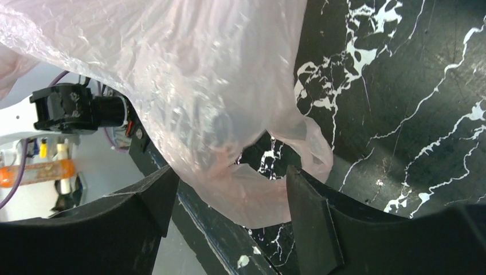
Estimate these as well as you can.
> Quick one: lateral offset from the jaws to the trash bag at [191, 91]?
2.0 cm left
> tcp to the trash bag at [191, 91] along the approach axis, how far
2.6 cm
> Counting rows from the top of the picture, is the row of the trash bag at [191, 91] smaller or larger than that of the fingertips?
smaller
